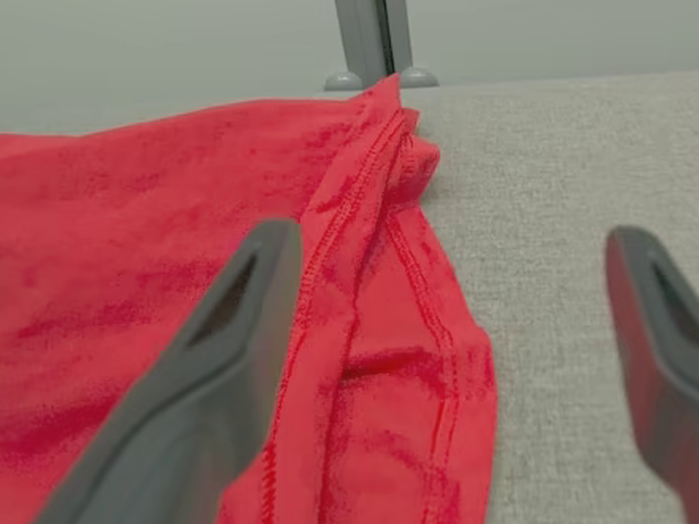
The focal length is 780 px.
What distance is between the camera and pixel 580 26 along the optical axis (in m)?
0.649

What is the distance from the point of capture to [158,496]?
0.074 m

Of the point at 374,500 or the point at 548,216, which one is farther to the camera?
the point at 548,216

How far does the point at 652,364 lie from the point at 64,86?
0.791 metres

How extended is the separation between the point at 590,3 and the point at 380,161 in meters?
0.436

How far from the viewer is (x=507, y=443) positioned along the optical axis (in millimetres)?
219

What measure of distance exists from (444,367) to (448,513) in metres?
0.048

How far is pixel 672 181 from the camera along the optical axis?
1.000 ft

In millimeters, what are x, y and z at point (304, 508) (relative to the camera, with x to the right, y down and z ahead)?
(-10, 58, 193)

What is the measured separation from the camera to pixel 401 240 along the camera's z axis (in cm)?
28.4

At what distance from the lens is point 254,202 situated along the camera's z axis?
27.6 centimetres

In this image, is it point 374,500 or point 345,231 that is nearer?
point 374,500

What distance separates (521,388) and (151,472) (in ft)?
0.569

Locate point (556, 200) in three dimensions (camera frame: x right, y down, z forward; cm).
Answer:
(8.3, -2.5, 30.5)

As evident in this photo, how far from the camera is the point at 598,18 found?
64.1cm

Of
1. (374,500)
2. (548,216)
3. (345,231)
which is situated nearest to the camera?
(374,500)

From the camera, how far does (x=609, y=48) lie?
0.656 meters

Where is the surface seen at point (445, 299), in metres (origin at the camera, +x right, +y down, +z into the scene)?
(0.032, 0.012, 0.262)

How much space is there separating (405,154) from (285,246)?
0.679ft

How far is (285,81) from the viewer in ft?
2.405

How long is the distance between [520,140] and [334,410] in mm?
178

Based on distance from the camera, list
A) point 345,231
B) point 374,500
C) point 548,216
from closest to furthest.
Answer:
point 374,500 < point 345,231 < point 548,216
